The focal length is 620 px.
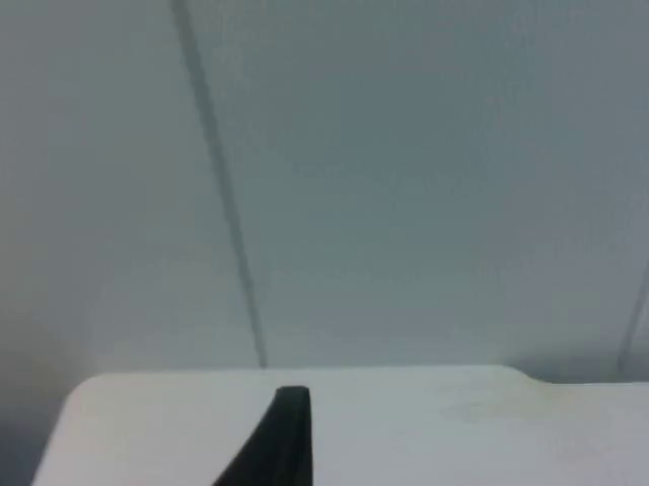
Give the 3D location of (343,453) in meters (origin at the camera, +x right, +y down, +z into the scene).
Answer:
(0.014, 0.195, 0.611)

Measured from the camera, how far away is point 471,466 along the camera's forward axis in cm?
59.5

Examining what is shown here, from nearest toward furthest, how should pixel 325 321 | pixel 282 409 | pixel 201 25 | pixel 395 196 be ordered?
1. pixel 282 409
2. pixel 201 25
3. pixel 395 196
4. pixel 325 321

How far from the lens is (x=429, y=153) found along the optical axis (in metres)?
0.52

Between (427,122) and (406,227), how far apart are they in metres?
0.11

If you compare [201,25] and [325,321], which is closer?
[201,25]

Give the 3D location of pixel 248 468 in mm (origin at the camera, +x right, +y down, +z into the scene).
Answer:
(-10, 27, 79)

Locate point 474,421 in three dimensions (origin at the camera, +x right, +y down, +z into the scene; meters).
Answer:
(0.148, 0.171, 0.636)

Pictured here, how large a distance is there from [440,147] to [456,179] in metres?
0.04

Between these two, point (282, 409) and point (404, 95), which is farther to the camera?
point (404, 95)

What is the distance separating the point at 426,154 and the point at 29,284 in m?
0.40

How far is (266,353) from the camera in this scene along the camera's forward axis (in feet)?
2.26

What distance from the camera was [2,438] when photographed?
2.564 feet

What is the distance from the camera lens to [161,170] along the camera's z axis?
52.3cm

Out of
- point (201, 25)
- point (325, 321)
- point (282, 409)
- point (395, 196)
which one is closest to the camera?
point (282, 409)

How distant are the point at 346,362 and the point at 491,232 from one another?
0.753 ft

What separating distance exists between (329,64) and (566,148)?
21.5 centimetres

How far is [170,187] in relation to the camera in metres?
0.54

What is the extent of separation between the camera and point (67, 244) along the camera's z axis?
22.68 inches

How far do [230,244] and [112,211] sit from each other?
4.24 inches

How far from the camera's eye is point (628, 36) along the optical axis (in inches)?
18.07

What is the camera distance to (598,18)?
1.463ft
